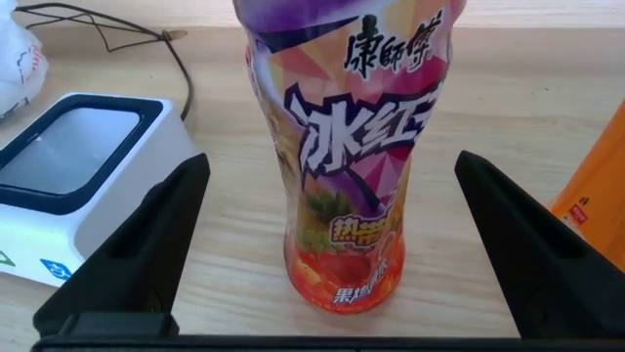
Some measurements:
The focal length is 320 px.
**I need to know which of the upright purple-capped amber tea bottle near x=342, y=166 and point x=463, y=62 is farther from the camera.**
point x=463, y=62

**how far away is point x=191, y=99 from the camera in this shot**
359 millimeters

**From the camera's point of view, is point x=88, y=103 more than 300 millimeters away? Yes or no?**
no

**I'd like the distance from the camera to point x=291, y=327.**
177 millimeters

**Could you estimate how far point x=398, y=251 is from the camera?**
150 millimeters

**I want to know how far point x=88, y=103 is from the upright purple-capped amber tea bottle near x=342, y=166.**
210 millimeters

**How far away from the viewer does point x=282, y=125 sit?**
90 millimeters

